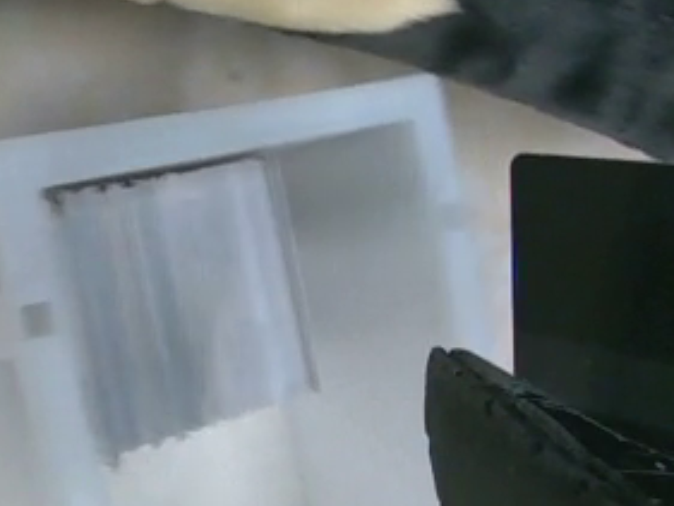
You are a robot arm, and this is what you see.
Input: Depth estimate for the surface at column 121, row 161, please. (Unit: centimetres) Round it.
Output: 21cm.
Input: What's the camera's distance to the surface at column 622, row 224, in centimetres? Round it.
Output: 19cm.
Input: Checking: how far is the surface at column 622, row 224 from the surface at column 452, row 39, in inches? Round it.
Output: 4in.
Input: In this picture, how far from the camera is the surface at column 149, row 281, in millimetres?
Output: 209mm.
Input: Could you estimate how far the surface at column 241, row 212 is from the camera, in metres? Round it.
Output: 0.22m.
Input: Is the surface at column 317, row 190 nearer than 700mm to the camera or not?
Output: Yes.
